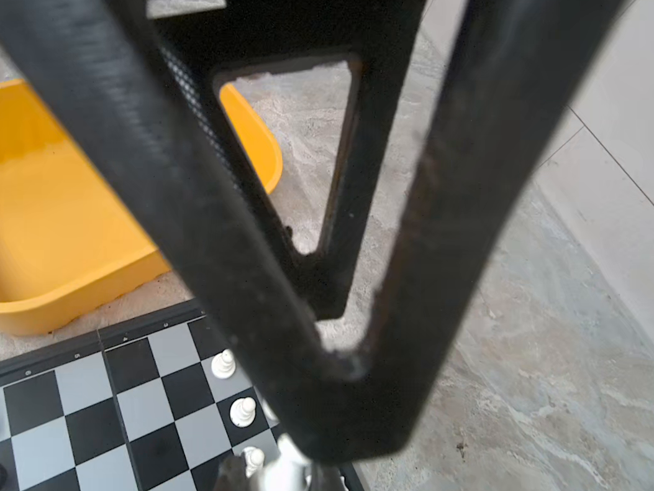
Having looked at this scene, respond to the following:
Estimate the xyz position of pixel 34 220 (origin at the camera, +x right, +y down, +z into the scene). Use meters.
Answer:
(-0.224, -0.017, 0.296)

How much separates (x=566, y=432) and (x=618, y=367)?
0.11 meters

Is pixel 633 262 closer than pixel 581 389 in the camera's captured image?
No

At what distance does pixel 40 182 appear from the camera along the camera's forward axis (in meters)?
0.31

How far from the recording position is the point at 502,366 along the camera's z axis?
1.308 ft

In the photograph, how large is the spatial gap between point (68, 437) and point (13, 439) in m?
0.03

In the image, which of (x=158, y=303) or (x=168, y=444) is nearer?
(x=168, y=444)

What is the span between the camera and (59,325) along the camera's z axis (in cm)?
25.9

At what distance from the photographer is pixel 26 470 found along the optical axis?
210 millimetres

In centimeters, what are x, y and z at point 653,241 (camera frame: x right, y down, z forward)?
(35.1, -0.4, 50.0)

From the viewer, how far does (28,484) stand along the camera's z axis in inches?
8.17

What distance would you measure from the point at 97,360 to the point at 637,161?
1.850ft

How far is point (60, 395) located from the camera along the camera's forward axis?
0.764 feet

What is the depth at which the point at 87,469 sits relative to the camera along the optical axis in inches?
8.71

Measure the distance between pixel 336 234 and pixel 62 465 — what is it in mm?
221

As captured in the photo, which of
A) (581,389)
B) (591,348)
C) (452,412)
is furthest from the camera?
(591,348)

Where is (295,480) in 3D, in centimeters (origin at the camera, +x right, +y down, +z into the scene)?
(-0.7, 4.3, 8.3)

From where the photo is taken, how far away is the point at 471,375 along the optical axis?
38.0cm

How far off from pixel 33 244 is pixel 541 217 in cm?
53.5

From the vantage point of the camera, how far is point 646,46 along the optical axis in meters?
0.48

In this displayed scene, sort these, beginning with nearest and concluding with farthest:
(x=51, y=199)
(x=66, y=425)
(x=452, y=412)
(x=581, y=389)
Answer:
(x=66, y=425) → (x=51, y=199) → (x=452, y=412) → (x=581, y=389)

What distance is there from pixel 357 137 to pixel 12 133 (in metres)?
0.33
